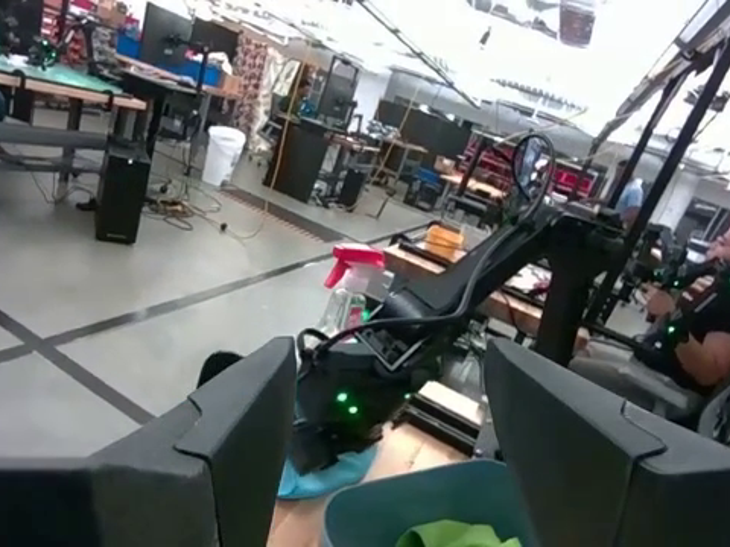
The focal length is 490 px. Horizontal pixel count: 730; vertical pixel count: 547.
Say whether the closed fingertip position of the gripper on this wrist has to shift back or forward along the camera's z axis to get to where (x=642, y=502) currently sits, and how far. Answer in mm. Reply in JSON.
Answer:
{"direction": "back", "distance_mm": 51}

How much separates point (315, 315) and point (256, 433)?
318.5cm

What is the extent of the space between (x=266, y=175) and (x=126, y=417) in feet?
14.545

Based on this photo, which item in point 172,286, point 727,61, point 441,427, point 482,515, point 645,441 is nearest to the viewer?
point 645,441

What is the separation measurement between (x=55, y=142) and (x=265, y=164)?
9.345ft

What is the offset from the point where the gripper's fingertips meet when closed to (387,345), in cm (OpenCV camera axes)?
(1.4, 5.2, 38.0)

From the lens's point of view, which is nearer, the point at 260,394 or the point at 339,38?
the point at 260,394

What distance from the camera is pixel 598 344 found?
72.19 inches

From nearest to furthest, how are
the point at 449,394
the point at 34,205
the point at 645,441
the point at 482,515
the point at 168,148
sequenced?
the point at 645,441 → the point at 482,515 → the point at 449,394 → the point at 34,205 → the point at 168,148

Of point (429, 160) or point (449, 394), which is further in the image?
point (429, 160)

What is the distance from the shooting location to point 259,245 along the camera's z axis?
4.142m

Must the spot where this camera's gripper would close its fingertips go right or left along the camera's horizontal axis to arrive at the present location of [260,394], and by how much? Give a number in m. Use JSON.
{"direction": "left", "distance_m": 0.023}

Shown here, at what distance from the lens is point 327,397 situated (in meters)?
0.473

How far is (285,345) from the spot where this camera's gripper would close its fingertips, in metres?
0.027

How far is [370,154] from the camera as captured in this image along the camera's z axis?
578.1 centimetres

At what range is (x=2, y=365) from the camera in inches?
71.42

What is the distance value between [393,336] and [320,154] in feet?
17.918

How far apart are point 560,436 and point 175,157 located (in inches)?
231.71

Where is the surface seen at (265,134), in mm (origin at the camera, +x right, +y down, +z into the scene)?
(-1167, -1624, 5730)

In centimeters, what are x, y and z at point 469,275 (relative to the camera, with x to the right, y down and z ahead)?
(10.8, 0.2, 51.6)

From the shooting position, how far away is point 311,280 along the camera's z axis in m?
3.806

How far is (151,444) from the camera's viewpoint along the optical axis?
0.060 m

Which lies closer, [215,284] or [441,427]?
[441,427]

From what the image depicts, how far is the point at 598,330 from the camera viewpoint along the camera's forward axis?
1818 mm

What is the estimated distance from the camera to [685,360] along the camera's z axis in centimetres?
185.8

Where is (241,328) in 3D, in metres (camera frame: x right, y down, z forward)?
(-0.692, 0.309, 2.722)

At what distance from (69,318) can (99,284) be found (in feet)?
1.359
